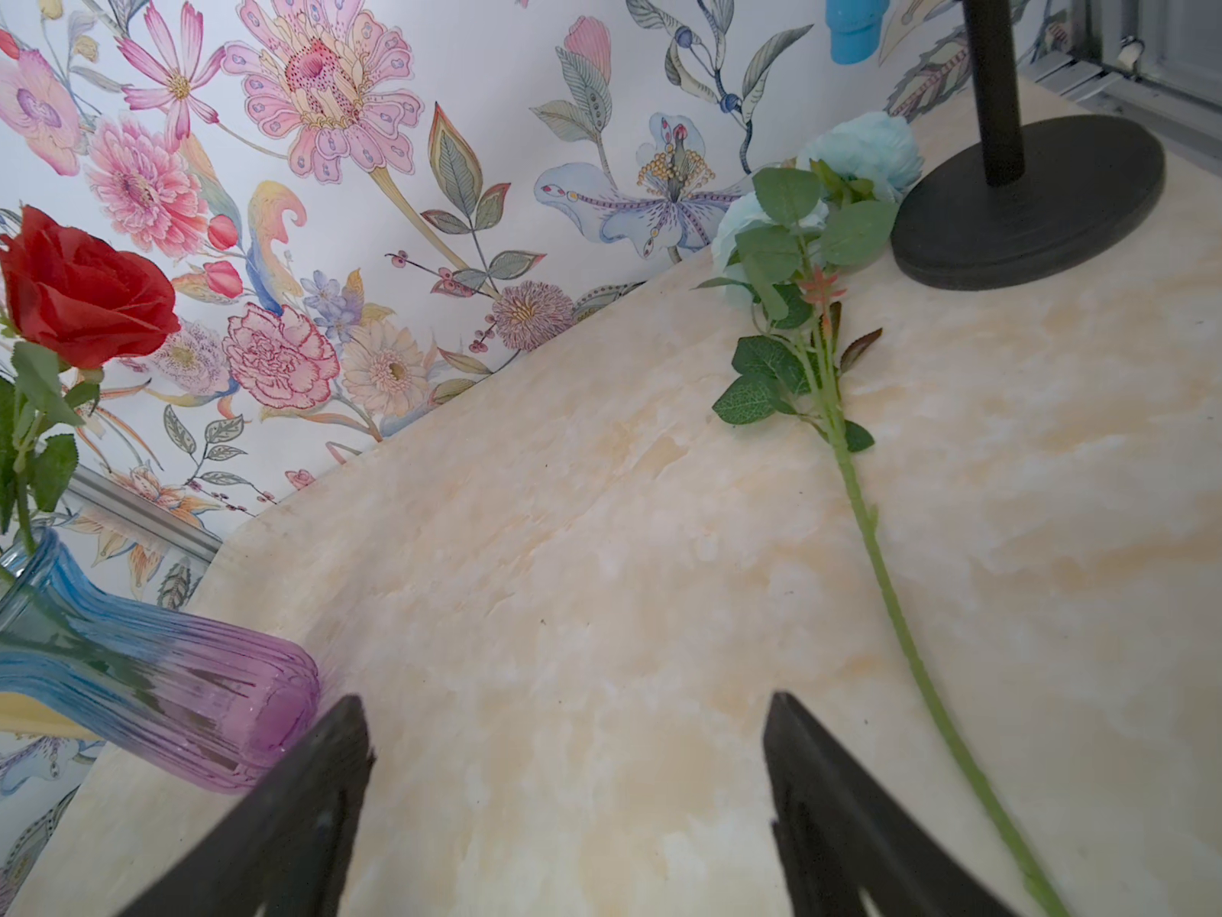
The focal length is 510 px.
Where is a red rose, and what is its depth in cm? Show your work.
Pixel: (89, 297)
Endpoints: (58, 353), (107, 244)
Span in pixels = sqrt((107 - 58)^2 + (353 - 244)^2) = 120 px
True span ≈ 6.7 cm
Depth = focal length * true span / span in pixels = 510 * 6.7 / 120 = 28.5 cm
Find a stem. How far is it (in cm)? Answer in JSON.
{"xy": [379, 173], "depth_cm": 45.4}
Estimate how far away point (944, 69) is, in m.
0.378
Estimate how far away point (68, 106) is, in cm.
43.5
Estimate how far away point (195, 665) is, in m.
0.378
